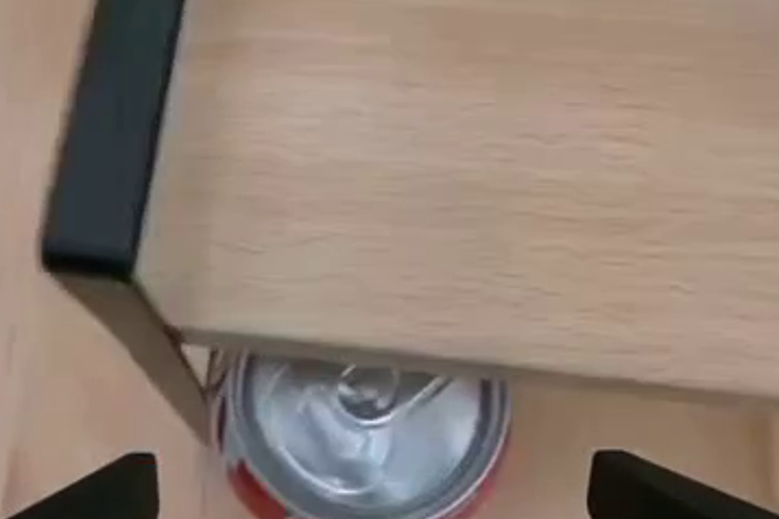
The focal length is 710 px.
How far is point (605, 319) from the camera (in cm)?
11.5
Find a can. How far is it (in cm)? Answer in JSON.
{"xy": [361, 448], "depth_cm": 13.3}
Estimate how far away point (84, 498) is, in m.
0.09
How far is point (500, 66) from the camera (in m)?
0.13
